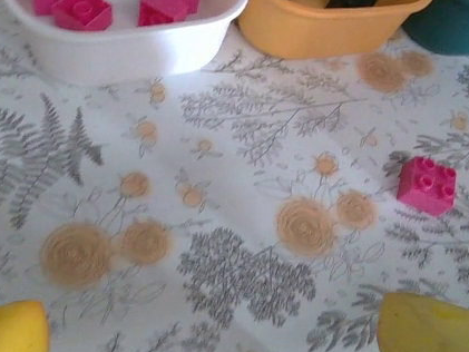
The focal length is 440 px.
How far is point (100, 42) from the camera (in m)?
0.260
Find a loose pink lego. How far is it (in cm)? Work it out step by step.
Position in the image: (427, 183)
Endpoints: (417, 210), (438, 164)
Span in the image = √((438 - 417)² + (210 - 164)²) = 51 px
Actual span ≈ 3.6 cm
Distance from the camera = focal length × actual span / span in the image = 440 × 3.6 / 51 = 31.1 cm
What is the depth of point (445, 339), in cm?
7.0
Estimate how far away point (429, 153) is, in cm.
34.1
